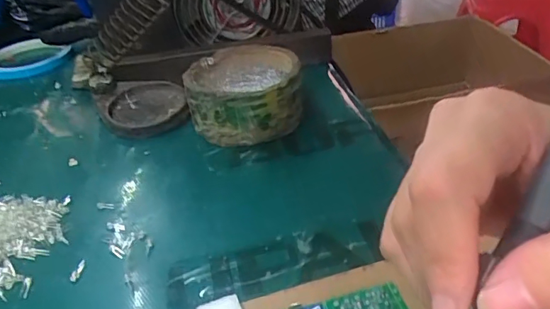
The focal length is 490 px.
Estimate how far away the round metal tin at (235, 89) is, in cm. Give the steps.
Edge pixels: (185, 95), (302, 95)
Actual size ≈ 9.1 cm
Size in pixels = 302 - 185 = 117 px
Distance from the camera = focal length * actual size / size in pixels = 490 * 9.1 / 117 = 38.1 cm
